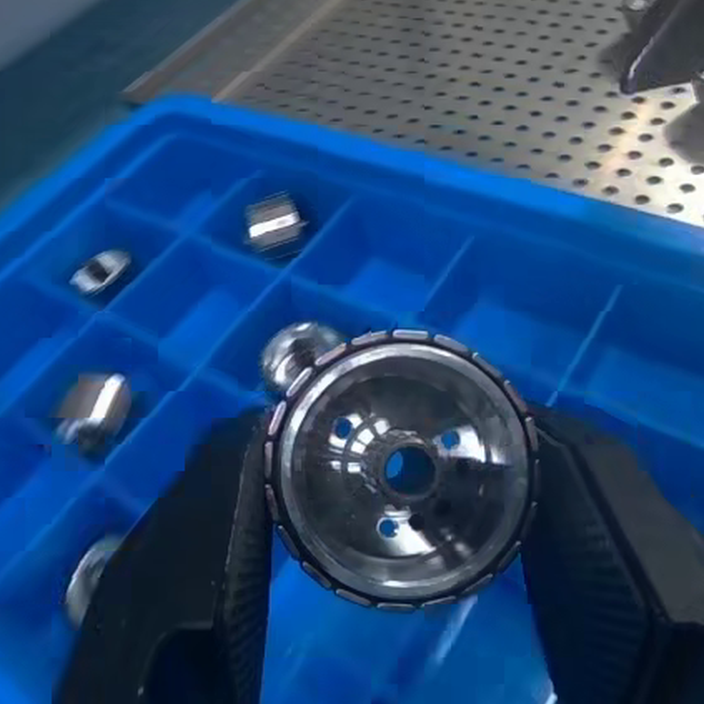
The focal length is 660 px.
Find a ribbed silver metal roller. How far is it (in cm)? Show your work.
Pixel: (401, 440)
Edges: (401, 330), (401, 609)
Size in pixels = 609 - 330 = 279 px
Real size ≈ 3.9 cm
Depth = focal length · real size / size in pixels = 660 · 3.9 / 279 = 9.2 cm
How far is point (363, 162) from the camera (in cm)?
24.7
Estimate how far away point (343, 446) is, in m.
0.10
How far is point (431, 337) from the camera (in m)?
0.09
